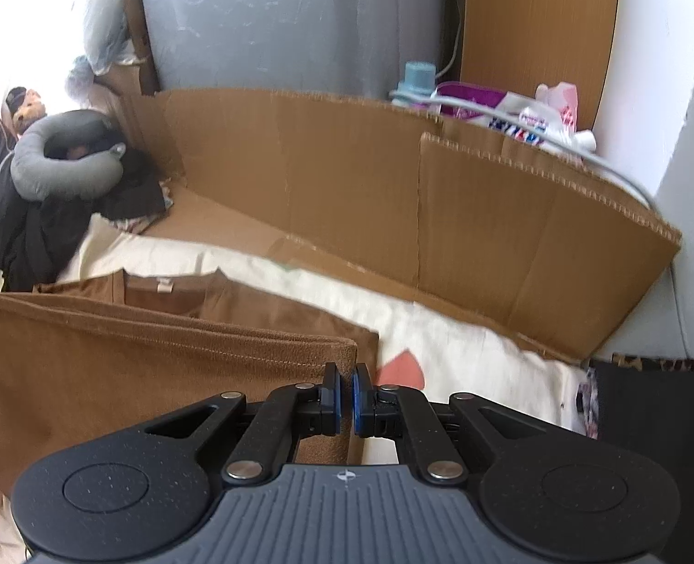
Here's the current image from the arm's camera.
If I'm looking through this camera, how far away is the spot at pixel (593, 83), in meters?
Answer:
0.362 meters.
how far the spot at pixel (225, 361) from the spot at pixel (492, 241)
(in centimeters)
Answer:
24.9 centimeters.
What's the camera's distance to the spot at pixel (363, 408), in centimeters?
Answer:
9.6 centimeters.
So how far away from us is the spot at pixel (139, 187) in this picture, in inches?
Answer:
22.5 inches.
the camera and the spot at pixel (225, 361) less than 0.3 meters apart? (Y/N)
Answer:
Y.
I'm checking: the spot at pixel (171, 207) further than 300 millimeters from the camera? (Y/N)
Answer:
Y.
